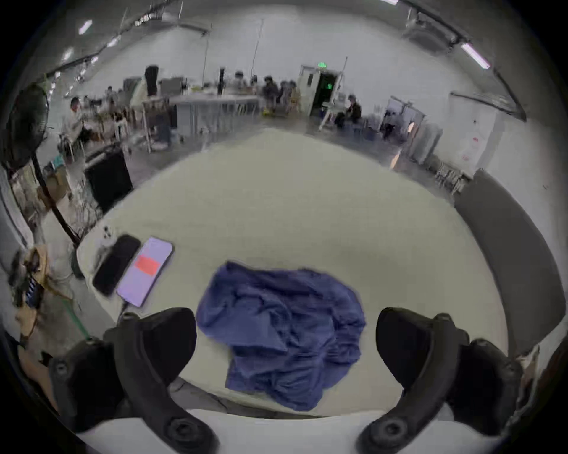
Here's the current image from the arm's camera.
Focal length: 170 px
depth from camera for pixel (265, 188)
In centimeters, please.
Maybe 55.2 cm.
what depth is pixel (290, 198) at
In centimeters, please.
Close to 53.9 cm.
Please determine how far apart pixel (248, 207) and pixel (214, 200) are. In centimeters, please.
roughly 10.4 cm
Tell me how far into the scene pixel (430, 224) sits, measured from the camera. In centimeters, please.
67.0 cm.
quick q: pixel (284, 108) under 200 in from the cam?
yes
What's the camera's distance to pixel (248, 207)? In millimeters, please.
469 mm or so.
